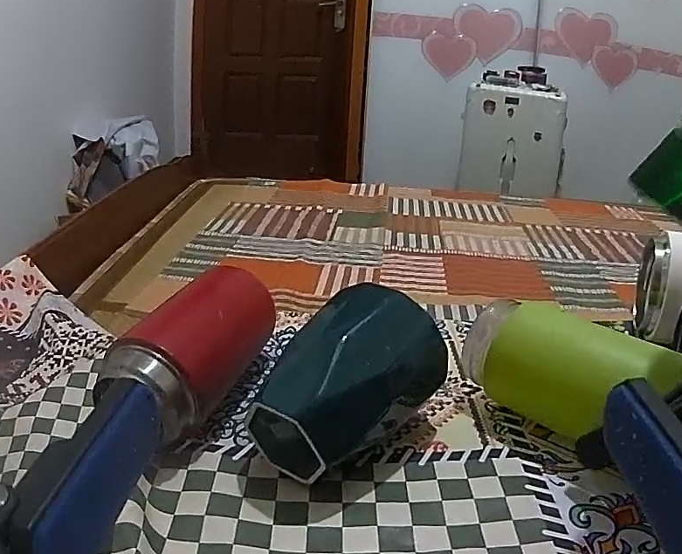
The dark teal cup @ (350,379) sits twenty-two centimetres from the camera.
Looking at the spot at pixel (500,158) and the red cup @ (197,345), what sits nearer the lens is the red cup @ (197,345).
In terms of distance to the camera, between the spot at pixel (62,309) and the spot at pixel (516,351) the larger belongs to the spot at pixel (62,309).
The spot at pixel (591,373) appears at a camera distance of twenty-four centimetres.
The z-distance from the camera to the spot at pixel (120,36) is one hundred ninety-seven centimetres.
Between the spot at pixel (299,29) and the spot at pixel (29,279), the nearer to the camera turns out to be the spot at pixel (29,279).
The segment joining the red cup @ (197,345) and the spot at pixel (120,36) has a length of two hundred nineteen centimetres.
